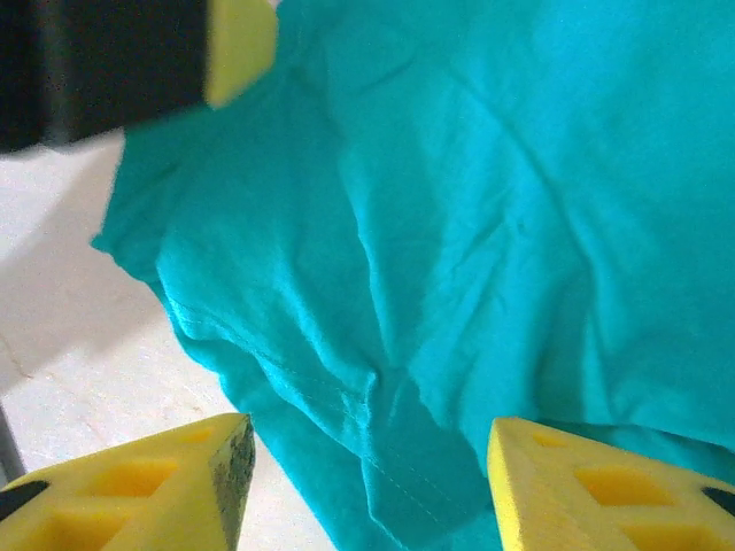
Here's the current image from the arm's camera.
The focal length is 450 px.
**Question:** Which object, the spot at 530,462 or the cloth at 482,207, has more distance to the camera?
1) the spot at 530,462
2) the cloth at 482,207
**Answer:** 2

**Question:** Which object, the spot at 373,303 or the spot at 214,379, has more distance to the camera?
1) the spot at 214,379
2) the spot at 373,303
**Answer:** 1

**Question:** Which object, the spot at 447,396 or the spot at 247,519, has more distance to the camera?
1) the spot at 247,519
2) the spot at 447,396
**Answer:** 1

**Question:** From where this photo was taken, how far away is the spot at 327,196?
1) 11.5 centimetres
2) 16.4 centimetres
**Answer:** 2

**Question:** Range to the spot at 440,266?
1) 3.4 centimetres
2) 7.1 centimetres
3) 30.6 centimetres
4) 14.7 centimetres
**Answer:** 4

